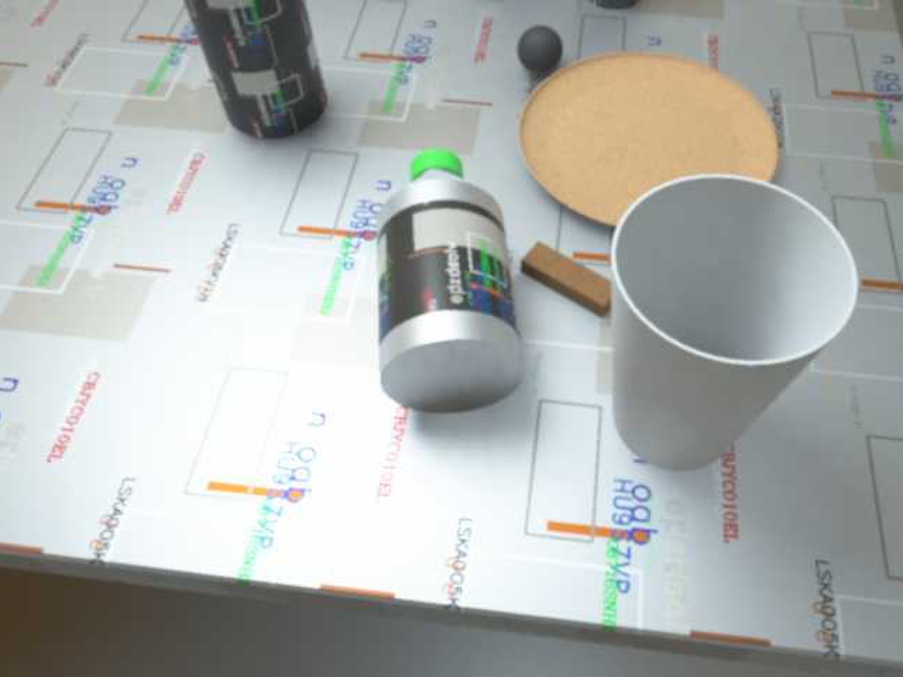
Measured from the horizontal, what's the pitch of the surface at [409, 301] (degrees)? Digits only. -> 29
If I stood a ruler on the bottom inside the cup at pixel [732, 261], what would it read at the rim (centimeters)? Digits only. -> 11.6
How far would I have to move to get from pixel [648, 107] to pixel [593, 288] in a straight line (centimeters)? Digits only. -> 16.3
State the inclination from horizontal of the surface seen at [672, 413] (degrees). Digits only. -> 83
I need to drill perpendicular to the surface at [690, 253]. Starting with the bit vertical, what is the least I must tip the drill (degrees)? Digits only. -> 83
